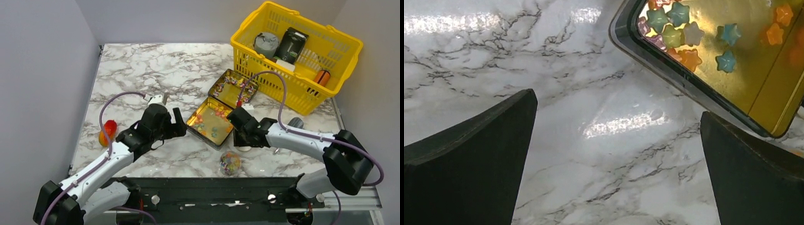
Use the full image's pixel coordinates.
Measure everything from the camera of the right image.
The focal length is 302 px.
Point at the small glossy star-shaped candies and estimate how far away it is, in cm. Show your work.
Pixel: (676, 24)
Endpoints: (678, 3), (678, 26)
Size in the image = 26 - 3 = 23 px
Physical size: about 2.1 cm
Depth = focal length * physical size / size in the image = 302 * 2.1 / 23 = 27.6 cm
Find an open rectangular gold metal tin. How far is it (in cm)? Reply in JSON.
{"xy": [800, 74], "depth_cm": 28.0}
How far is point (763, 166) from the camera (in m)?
0.081
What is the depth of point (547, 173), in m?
0.239
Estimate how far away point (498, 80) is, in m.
0.219
